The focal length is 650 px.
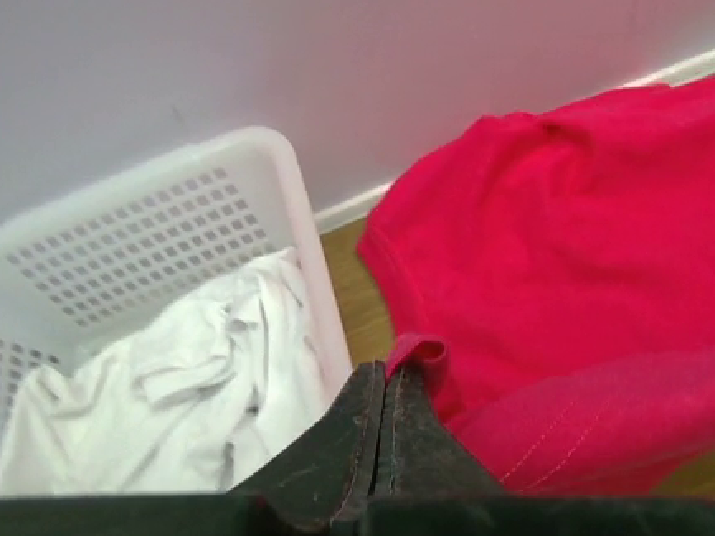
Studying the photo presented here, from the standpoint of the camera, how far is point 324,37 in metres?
0.40

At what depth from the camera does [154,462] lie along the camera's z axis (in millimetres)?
411

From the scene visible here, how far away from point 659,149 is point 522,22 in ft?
0.41

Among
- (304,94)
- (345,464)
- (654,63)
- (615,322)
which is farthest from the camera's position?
(654,63)

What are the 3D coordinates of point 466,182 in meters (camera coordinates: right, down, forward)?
(0.077, -0.060, 0.456)

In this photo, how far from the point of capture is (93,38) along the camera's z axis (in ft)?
1.20

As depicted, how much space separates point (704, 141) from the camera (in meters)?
0.41

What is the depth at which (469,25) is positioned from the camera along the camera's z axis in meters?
0.41

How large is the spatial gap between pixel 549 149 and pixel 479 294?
0.12 metres

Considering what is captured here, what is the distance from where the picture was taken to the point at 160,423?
0.42 meters

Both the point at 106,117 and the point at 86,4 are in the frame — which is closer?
the point at 86,4

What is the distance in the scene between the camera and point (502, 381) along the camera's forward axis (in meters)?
0.38

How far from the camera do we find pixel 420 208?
464mm

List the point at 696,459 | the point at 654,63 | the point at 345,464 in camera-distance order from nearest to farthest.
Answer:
1. the point at 345,464
2. the point at 696,459
3. the point at 654,63

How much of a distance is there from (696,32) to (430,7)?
0.21 meters

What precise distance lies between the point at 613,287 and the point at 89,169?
0.34m

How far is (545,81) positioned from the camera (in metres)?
0.46

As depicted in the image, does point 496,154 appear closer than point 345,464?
No

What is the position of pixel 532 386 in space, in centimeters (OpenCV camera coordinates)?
(9.9, 6.7, 35.5)

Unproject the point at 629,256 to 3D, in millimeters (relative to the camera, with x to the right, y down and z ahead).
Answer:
(171, -7, 394)

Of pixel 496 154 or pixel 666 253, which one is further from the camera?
pixel 496 154

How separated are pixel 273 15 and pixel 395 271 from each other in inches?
6.93

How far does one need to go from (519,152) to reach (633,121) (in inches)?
3.14
